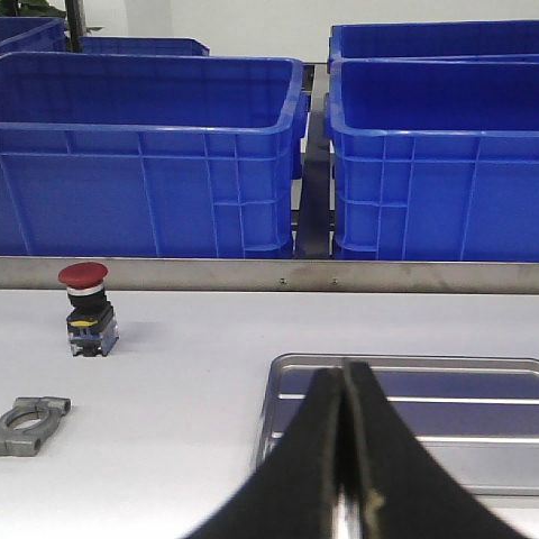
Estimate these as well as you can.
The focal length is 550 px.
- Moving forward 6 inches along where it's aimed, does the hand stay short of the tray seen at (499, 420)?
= yes
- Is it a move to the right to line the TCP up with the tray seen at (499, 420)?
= yes
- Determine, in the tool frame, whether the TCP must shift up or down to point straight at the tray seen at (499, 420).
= down
